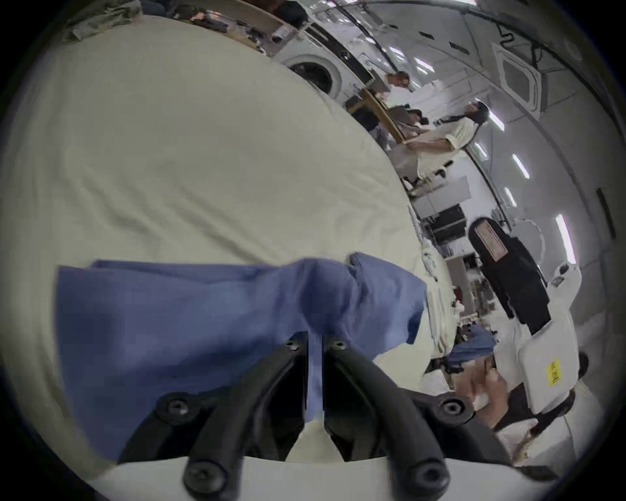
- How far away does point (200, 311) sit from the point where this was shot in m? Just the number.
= 0.101
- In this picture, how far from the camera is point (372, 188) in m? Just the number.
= 0.456
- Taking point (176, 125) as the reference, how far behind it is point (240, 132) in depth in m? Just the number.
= 0.060
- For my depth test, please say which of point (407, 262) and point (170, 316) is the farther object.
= point (407, 262)
